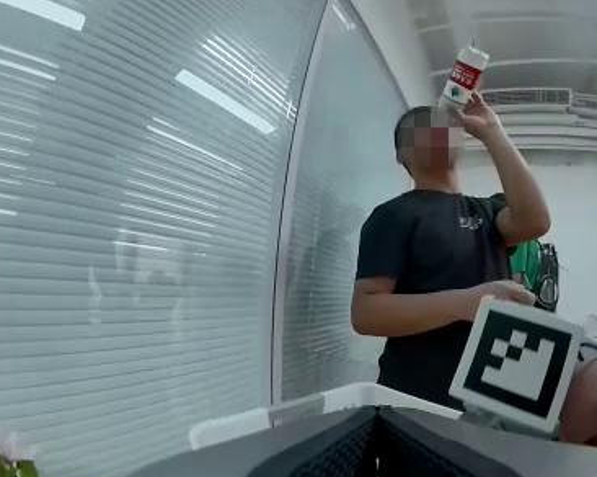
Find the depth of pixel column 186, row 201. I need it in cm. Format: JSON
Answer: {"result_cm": 51.9}
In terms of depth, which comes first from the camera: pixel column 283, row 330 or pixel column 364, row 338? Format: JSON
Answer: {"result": "pixel column 283, row 330"}
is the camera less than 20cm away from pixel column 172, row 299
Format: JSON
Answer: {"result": false}
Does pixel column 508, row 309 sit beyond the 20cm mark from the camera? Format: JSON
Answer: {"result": false}
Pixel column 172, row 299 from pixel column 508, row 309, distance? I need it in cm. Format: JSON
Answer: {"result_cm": 53.7}
